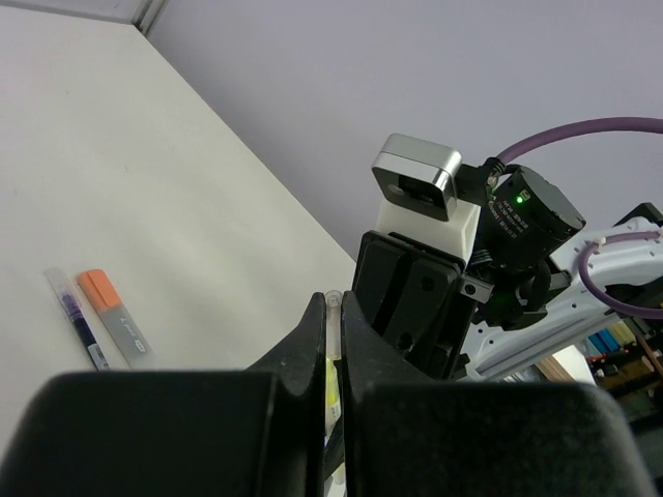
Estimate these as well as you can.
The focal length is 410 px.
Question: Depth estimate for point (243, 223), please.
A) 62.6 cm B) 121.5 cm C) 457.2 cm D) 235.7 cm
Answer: A)

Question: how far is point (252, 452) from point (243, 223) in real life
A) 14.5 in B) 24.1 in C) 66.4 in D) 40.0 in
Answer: B)

